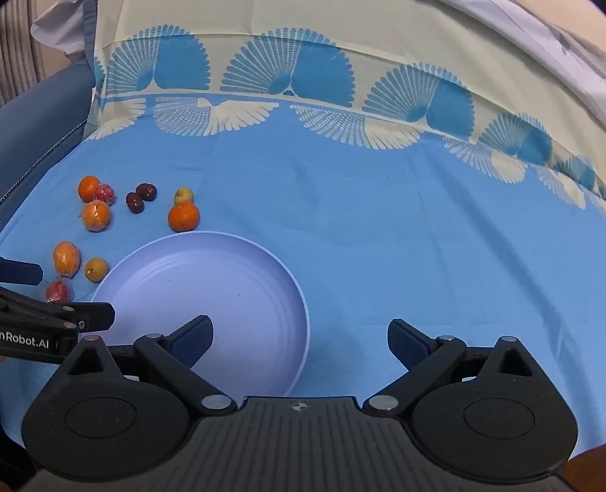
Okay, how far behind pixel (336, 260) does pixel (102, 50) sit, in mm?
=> Around 111 millimeters.
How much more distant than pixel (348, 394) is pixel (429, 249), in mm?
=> Around 113 millimeters.
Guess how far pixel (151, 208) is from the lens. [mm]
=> Around 329 millimeters.
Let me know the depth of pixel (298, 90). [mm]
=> Around 512 millimeters.
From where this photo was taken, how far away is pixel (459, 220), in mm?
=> Around 354 millimeters.
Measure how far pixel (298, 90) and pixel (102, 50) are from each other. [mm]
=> Around 490 millimeters.
